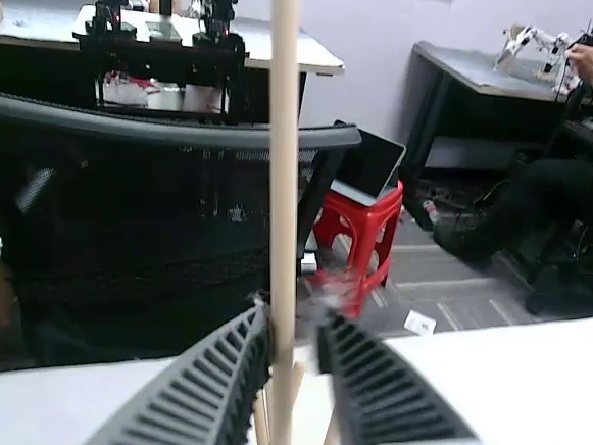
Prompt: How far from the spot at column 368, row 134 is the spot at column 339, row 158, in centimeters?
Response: 88.3 cm

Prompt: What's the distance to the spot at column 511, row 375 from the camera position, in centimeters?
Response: 49.9 cm

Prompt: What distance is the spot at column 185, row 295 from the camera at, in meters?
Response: 0.703 m

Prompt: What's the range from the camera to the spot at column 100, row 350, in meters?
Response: 0.715 m

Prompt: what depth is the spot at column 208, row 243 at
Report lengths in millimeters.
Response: 648 mm

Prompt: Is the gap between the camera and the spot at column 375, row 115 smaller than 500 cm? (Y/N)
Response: Y

